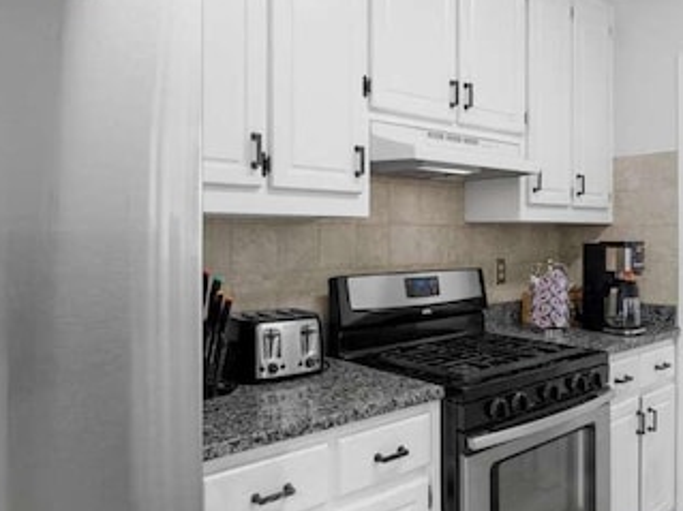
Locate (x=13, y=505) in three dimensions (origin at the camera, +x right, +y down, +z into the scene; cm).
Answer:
(-47, 36, 98)

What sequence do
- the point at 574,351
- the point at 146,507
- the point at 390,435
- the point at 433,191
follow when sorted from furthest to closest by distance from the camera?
the point at 433,191 > the point at 574,351 > the point at 390,435 > the point at 146,507

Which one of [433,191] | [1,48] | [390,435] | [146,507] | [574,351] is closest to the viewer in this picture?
[1,48]

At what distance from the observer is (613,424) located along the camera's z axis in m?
2.35

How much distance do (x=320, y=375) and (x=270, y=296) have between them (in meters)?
0.37

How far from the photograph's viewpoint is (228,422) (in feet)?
4.85

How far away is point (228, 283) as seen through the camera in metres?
2.08

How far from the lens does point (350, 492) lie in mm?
1599

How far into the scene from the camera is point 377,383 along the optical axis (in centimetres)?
180

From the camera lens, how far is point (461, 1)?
7.34ft

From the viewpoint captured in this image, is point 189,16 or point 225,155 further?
point 225,155

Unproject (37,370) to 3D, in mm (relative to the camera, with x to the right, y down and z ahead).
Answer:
(-447, 171, 994)

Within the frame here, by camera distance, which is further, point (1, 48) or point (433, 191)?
point (433, 191)

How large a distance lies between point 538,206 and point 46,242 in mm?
2051

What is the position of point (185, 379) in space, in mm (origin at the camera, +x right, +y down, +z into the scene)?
(-273, 222, 1164)

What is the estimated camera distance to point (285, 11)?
5.85ft

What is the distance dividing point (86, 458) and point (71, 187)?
1.41ft

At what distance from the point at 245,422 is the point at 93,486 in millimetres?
457

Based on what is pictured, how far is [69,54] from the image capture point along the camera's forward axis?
1.02 metres

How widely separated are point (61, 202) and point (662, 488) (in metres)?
2.73

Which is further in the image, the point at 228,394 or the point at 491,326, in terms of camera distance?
the point at 491,326

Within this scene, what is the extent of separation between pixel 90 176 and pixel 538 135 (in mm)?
1983

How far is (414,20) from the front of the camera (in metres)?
2.09
